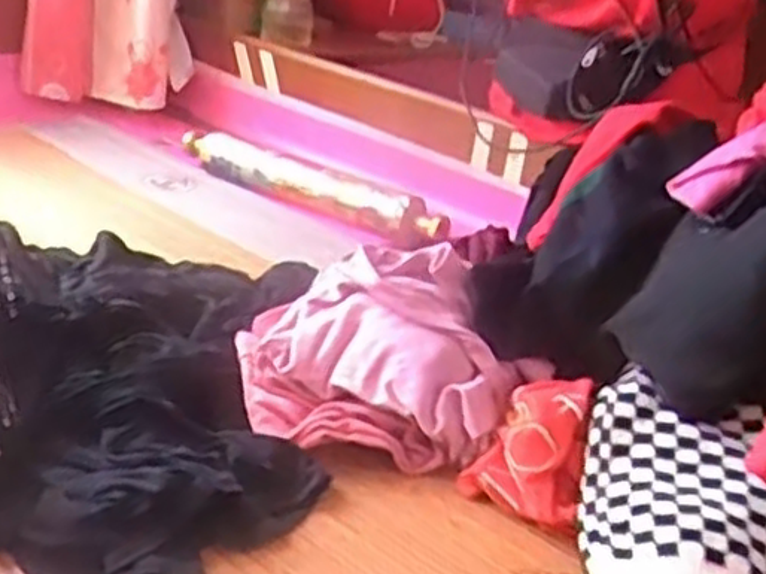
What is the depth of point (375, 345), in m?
0.888
